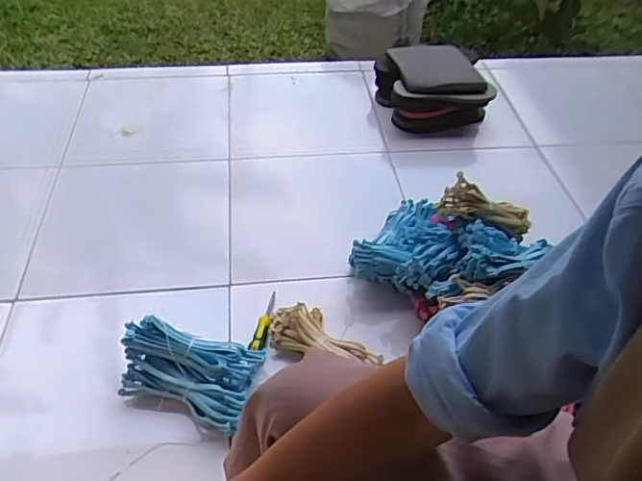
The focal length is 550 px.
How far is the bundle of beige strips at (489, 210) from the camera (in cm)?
99.7
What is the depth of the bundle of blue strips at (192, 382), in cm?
86.9
